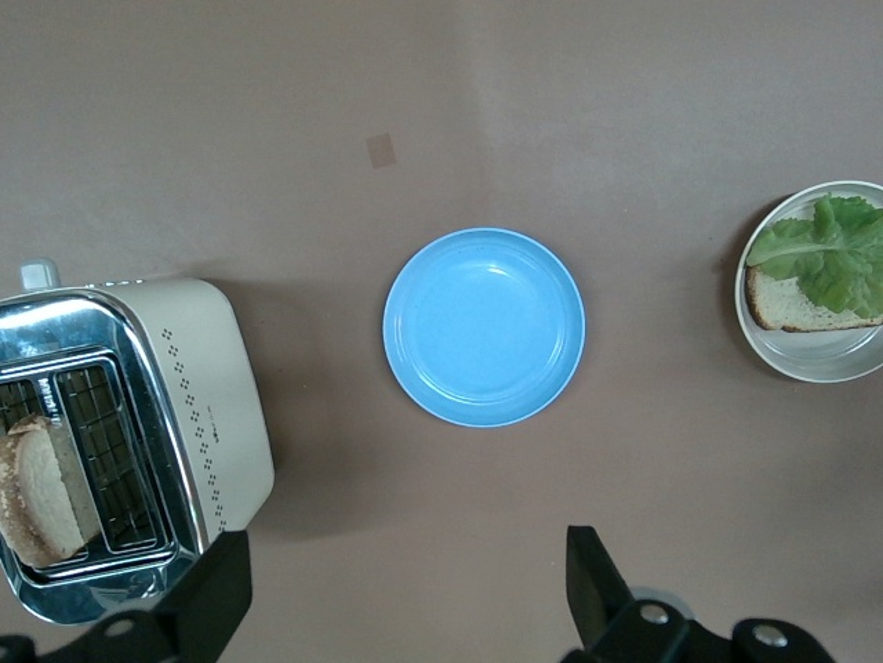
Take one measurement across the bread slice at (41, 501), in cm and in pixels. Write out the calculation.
Physical size ≈ 9.7 cm
Edge pixels: (14, 425), (62, 559)
Size in pixels = √((62 - 14)² + (559 - 425)²) = 142 px
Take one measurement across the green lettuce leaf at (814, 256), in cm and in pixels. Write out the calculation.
Physical size ≈ 9.6 cm
Edge pixels: (814, 205), (814, 303)
Size in pixels = 303 - 205 = 98 px
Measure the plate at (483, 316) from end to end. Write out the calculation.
Physical size ≈ 19.9 cm
Edge pixels: (384, 327), (584, 327)
Size in pixels = 584 - 384 = 200 px
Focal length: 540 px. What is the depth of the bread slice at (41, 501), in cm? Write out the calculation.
Distance from the camera = focal length · physical size / size in pixels = 540 · 9.7 / 142 = 36.9 cm
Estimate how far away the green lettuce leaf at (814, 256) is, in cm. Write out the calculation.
Distance from the camera = focal length · physical size / size in pixels = 540 · 9.6 / 98 = 52.9 cm
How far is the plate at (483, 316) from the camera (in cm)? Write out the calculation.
Distance from the camera = focal length · physical size / size in pixels = 540 · 19.9 / 200 = 53.7 cm
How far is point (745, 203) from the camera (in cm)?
53.4
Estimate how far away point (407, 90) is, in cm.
51.5
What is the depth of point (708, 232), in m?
0.538
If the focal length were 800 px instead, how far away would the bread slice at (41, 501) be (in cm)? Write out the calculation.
Distance from the camera = focal length · physical size / size in pixels = 800 · 9.7 / 142 = 54.6 cm
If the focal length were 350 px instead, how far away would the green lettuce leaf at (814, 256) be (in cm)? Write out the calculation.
Distance from the camera = focal length · physical size / size in pixels = 350 · 9.6 / 98 = 34.3 cm
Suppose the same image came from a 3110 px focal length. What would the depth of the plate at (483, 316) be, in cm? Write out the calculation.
Distance from the camera = focal length · physical size / size in pixels = 3110 · 19.9 / 200 = 309.4 cm
